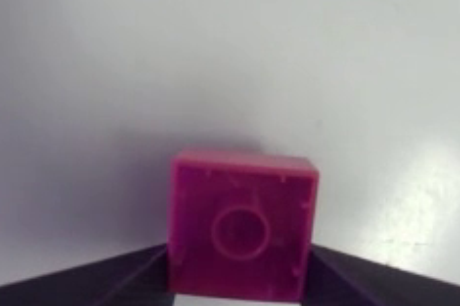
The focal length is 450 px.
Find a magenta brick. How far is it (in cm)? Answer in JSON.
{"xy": [245, 195], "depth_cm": 9.1}
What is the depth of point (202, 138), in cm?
12.7
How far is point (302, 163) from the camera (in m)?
0.097
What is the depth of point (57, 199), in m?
0.125
